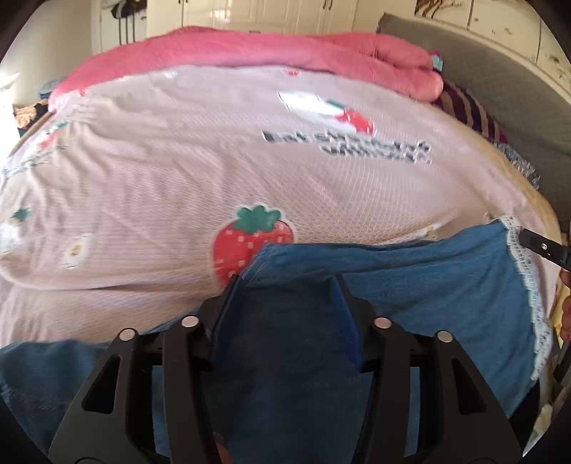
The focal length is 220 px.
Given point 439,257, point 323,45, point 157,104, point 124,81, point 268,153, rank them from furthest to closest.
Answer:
1. point 323,45
2. point 124,81
3. point 157,104
4. point 268,153
5. point 439,257

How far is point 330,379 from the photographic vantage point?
80 millimetres

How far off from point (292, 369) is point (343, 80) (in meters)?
0.61

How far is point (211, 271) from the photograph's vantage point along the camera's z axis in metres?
0.13

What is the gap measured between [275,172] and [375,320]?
0.16 meters

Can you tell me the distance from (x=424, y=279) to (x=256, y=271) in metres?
0.10

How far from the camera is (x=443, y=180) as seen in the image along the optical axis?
0.24 metres

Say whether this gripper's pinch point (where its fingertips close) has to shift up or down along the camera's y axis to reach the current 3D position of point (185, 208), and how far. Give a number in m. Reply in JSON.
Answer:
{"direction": "up", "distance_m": 0.050}

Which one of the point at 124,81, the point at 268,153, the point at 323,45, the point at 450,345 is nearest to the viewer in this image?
the point at 450,345

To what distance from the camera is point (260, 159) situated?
0.21 metres

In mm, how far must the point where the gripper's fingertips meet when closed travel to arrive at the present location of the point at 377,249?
63

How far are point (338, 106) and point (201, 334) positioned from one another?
37.3cm

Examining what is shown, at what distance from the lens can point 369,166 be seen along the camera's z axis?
227 millimetres

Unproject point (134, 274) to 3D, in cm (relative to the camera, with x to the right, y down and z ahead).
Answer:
(-10.0, 3.1, 11.9)

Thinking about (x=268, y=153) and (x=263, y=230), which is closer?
(x=263, y=230)

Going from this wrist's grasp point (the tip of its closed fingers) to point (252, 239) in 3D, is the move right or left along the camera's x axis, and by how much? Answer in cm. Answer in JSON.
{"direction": "left", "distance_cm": 2.2}

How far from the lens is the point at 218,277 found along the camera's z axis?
0.13 metres

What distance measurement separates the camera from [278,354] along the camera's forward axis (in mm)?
85

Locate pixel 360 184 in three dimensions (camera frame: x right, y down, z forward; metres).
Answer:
(0.074, -0.043, 0.203)

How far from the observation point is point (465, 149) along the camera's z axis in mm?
329

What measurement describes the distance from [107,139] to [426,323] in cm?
38.2

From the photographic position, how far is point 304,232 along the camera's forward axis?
16.1 cm

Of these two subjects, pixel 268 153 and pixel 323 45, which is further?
pixel 323 45

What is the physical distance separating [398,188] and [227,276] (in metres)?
0.19

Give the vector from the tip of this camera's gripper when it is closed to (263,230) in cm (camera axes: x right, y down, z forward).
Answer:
(-1.5, -3.3, 2.7)

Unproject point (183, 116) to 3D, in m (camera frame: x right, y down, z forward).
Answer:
(-0.141, -0.155, 0.255)

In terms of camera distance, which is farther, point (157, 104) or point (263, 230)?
point (157, 104)
